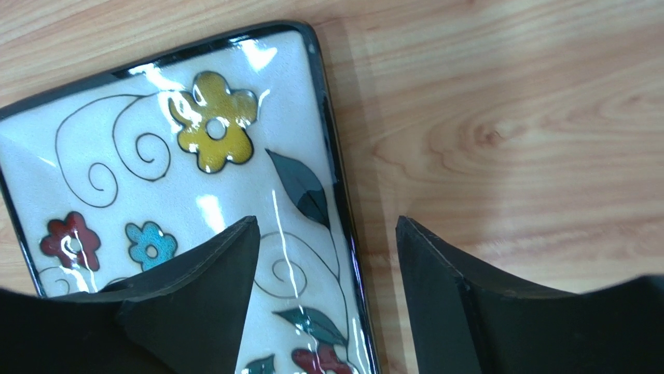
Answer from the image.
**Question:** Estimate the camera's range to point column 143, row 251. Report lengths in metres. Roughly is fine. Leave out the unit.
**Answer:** 0.19

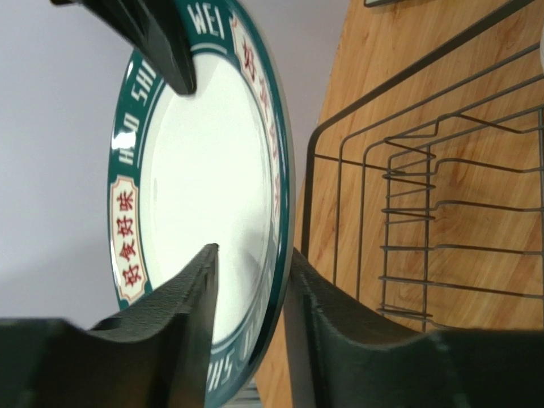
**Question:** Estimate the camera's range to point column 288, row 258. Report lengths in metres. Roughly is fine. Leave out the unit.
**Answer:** 0.11

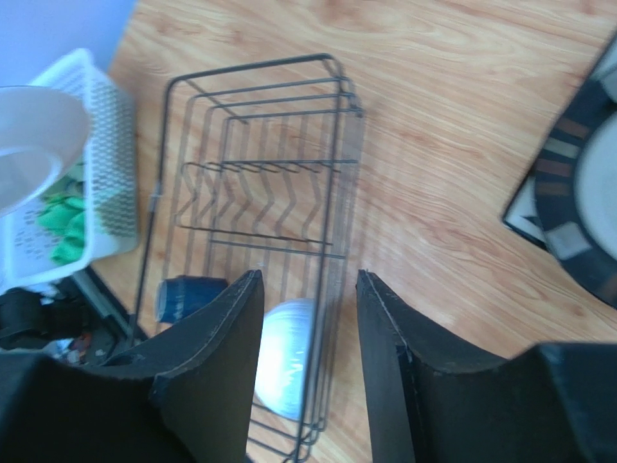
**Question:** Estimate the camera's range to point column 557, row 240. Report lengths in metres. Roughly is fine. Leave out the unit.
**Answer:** 0.35

